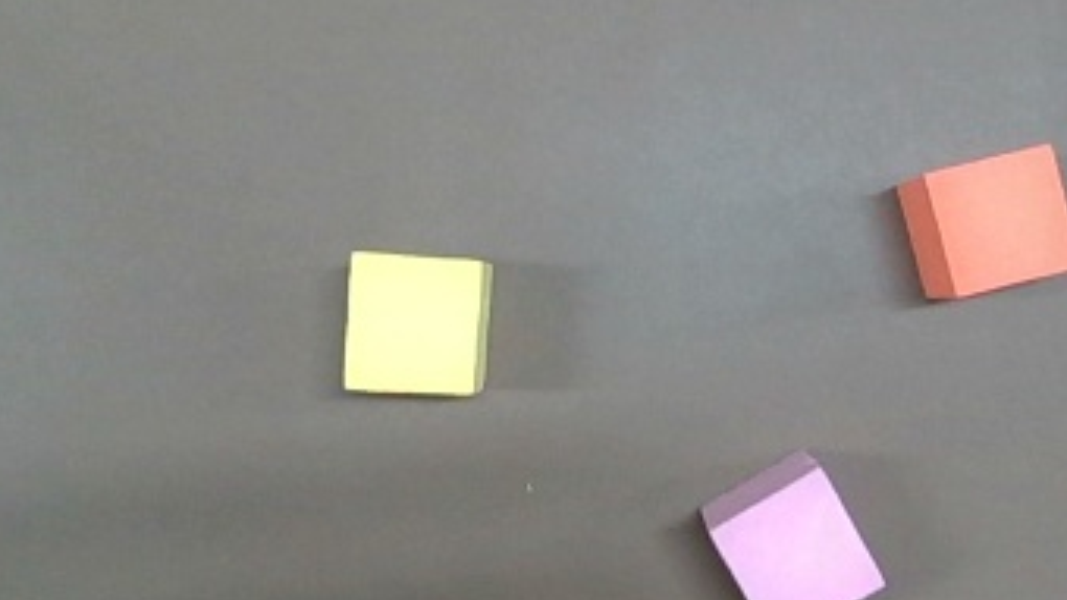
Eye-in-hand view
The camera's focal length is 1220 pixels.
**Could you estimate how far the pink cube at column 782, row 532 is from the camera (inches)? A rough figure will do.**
22 inches

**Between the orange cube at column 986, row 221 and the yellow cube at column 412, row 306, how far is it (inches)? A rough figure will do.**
10 inches

